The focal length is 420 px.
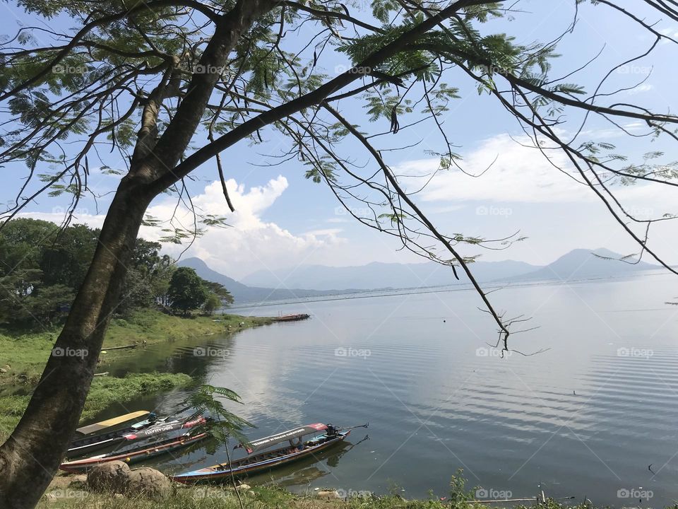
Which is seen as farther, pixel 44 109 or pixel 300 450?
pixel 300 450

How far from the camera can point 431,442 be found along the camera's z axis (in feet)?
44.1

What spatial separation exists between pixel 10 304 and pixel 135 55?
35.9m

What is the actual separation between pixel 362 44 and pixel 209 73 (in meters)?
0.87

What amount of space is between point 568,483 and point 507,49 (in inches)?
472

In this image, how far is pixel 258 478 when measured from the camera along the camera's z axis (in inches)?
470

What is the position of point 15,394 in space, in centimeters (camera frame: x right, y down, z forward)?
(-1420, 612, 1853)

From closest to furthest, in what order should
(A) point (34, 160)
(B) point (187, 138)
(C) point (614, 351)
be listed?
(B) point (187, 138)
(A) point (34, 160)
(C) point (614, 351)

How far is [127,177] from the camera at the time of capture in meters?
1.86

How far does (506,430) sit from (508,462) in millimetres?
2484

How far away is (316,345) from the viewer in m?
37.3

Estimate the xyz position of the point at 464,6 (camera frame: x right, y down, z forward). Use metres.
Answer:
(0.45, -0.90, 1.53)

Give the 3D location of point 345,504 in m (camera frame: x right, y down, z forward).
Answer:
(0.13, 4.83, 8.17)

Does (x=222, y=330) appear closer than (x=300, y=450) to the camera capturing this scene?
No

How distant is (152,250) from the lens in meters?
42.7

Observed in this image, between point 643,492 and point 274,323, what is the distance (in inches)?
2376

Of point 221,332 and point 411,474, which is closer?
point 411,474

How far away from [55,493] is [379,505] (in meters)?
5.45

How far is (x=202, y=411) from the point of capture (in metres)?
3.80

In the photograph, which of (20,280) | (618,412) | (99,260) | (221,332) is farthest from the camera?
(221,332)

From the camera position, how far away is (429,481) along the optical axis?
11.0 m

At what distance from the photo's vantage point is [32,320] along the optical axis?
34031mm

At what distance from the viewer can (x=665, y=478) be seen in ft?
34.7
